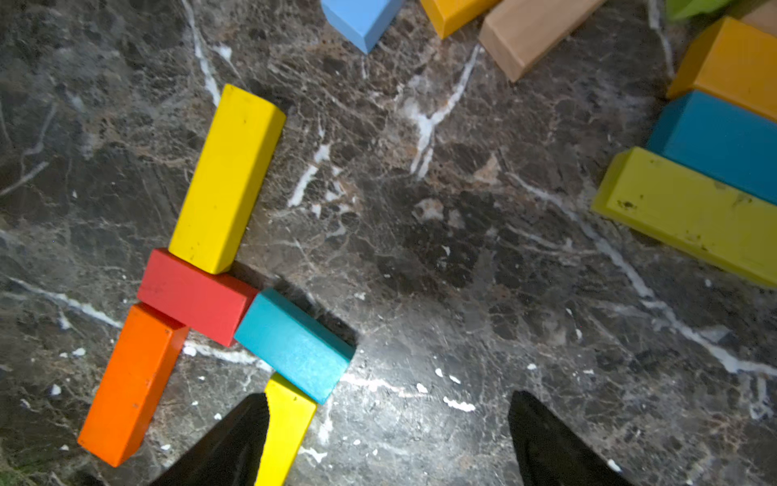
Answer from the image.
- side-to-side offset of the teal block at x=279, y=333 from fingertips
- Maybe 5.7 cm left.
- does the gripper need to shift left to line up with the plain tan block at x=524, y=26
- Nope
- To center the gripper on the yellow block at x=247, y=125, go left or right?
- Left, that's it.
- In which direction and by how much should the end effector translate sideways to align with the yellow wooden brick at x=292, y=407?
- I'd say 5.0 cm left.
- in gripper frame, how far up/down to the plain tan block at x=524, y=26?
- For the arm to point straight at the plain tan block at x=524, y=26, its up/down shift in the gripper frame is 11.8 cm up.
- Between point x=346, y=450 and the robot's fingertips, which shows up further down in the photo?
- In the photo, point x=346, y=450 appears further down.
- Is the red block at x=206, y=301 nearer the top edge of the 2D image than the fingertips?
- Yep.
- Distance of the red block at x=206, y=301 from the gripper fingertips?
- The fingertips are 11.4 cm from the red block at x=206, y=301.
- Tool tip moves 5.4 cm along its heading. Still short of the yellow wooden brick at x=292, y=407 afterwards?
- Nope
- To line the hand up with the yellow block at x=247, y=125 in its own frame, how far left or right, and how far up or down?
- In the gripper's frame, pointing the fingers straight at the yellow block at x=247, y=125 calls for a shift of 7.2 cm left and 7.8 cm up.
